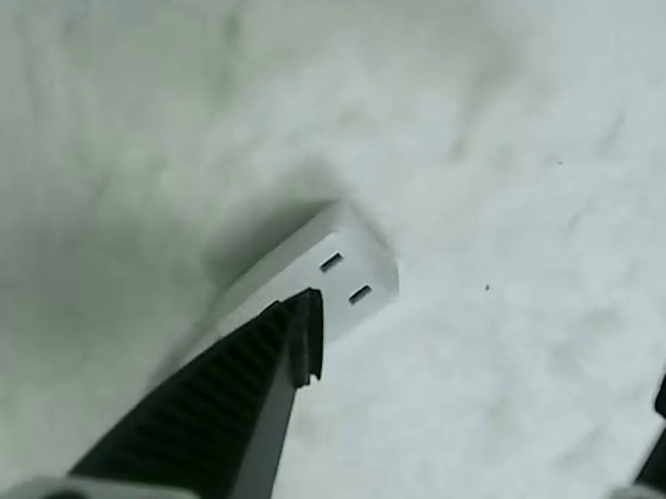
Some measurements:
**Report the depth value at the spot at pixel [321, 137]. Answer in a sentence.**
The spot at pixel [321, 137] is at a depth of 16.5 centimetres.

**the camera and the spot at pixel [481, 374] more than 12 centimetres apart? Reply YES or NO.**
YES.

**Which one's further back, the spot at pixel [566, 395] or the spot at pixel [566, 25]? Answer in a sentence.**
Of the spot at pixel [566, 395] and the spot at pixel [566, 25], the more distant from the viewpoint is the spot at pixel [566, 395].

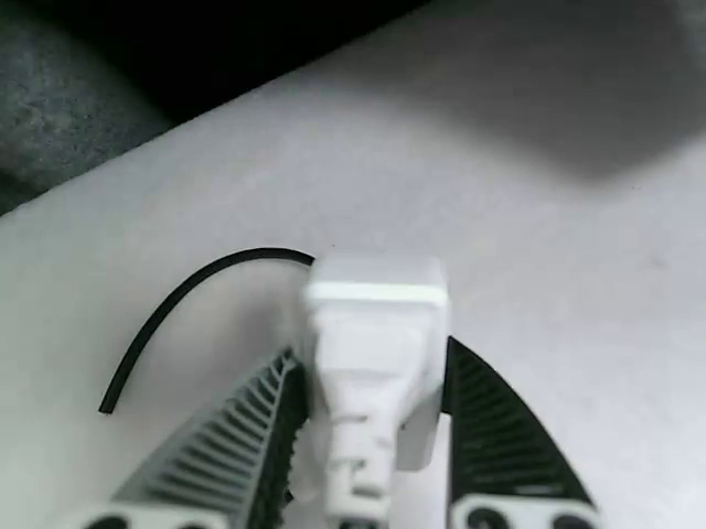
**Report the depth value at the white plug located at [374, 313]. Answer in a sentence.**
The white plug located at [374, 313] is at a depth of 10.9 centimetres.

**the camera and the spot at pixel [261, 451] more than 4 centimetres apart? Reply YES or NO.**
YES.

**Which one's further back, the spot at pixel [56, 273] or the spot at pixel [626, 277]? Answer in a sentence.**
Of the spot at pixel [56, 273] and the spot at pixel [626, 277], the more distant from the viewpoint is the spot at pixel [56, 273].

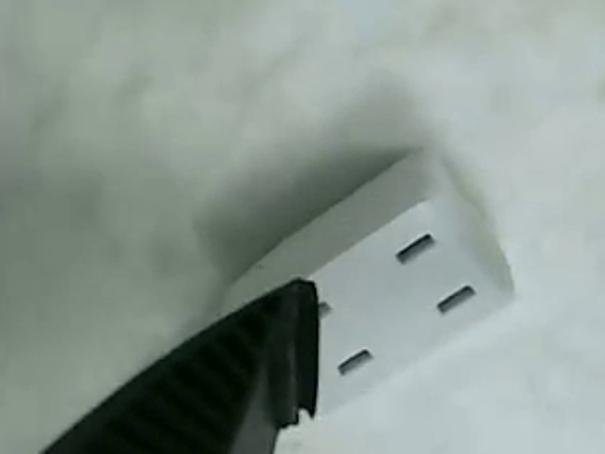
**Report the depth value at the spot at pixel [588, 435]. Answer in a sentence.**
The spot at pixel [588, 435] is at a depth of 18.6 centimetres.

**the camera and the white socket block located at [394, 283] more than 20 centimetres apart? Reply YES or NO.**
NO.

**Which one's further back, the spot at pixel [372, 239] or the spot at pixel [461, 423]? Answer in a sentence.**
Of the spot at pixel [372, 239] and the spot at pixel [461, 423], the more distant from the viewpoint is the spot at pixel [461, 423].

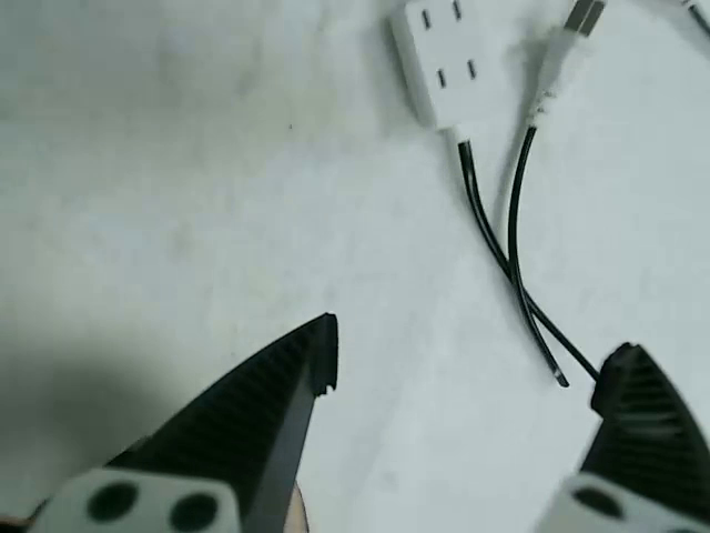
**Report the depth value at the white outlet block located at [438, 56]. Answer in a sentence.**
The white outlet block located at [438, 56] is at a depth of 20.1 centimetres.

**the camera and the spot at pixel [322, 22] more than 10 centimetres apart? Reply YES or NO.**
YES.

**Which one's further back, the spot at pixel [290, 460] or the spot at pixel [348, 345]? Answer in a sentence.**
Of the spot at pixel [290, 460] and the spot at pixel [348, 345], the more distant from the viewpoint is the spot at pixel [348, 345].

